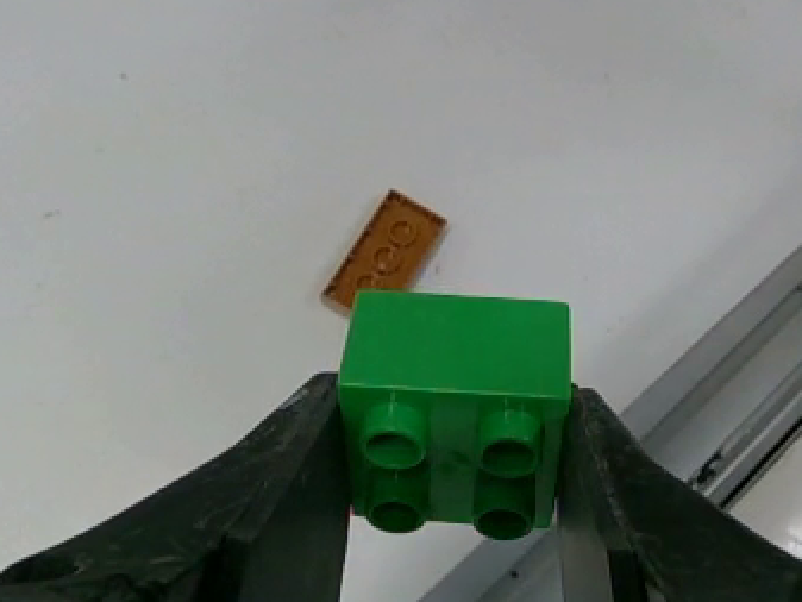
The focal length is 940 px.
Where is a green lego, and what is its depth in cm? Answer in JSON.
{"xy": [453, 408], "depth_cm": 12.8}
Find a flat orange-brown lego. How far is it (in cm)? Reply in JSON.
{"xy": [384, 251], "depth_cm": 44.2}
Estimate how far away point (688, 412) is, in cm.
45.8
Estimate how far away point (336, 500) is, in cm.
12.7
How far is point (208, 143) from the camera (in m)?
0.447
